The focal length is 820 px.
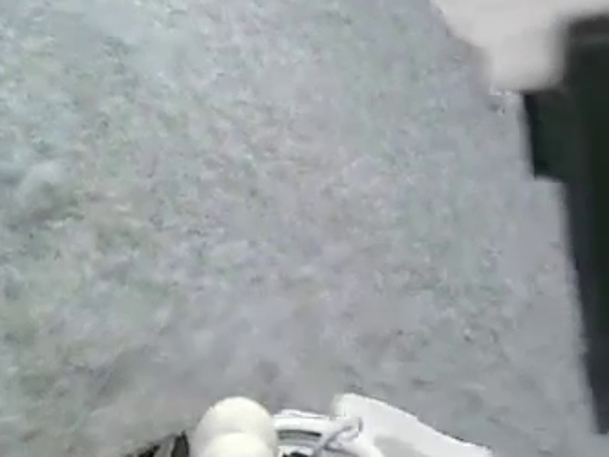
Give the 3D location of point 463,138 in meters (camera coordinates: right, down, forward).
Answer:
(0.100, -0.056, 0.527)

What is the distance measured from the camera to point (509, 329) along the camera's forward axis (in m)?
0.427

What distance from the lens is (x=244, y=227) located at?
15.23 inches

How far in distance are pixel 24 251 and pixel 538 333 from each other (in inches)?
10.36

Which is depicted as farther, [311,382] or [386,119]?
[386,119]

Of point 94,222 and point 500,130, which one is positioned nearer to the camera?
point 94,222

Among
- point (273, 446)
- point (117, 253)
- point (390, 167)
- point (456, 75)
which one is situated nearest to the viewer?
point (273, 446)

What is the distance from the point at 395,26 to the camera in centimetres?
58.1

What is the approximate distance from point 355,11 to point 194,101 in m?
0.183

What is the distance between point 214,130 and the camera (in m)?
0.422

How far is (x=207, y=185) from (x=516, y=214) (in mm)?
202

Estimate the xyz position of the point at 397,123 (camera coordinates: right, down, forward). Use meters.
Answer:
(0.056, -0.063, 0.503)

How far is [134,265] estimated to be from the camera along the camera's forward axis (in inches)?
13.51

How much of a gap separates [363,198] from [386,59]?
5.52 inches

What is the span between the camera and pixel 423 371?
37.8cm

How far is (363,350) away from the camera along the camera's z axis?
0.370 m

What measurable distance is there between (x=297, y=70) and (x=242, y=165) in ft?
0.331

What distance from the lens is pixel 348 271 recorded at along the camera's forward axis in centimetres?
40.0

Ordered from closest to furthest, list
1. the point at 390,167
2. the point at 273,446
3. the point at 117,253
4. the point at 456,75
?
1. the point at 273,446
2. the point at 117,253
3. the point at 390,167
4. the point at 456,75

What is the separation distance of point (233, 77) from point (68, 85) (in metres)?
0.097

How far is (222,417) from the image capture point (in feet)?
0.400

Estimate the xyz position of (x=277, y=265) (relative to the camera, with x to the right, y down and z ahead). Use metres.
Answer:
(-0.013, 0.017, 0.381)

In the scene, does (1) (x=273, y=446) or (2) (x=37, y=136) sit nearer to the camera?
(1) (x=273, y=446)
